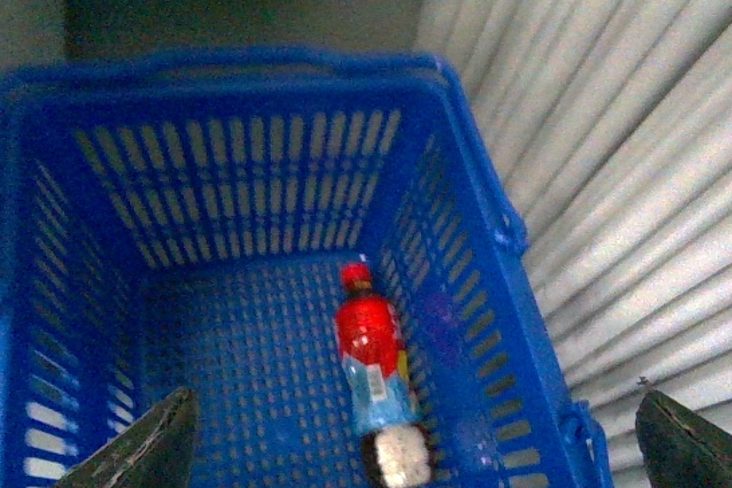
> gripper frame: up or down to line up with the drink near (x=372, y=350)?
down
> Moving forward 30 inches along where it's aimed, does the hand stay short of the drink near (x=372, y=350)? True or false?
false
